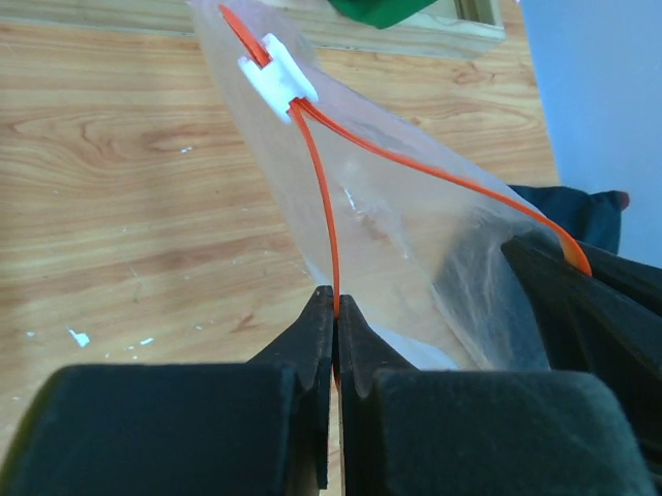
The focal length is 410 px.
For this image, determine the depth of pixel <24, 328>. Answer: 25.8 centimeters.
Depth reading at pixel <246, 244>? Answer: 34.0 centimeters.
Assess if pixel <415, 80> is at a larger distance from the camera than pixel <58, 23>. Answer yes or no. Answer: Yes.
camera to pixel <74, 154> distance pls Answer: 28.3 centimeters.
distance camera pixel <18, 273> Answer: 25.9 centimeters.
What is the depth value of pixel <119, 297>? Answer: 28.7 centimeters.
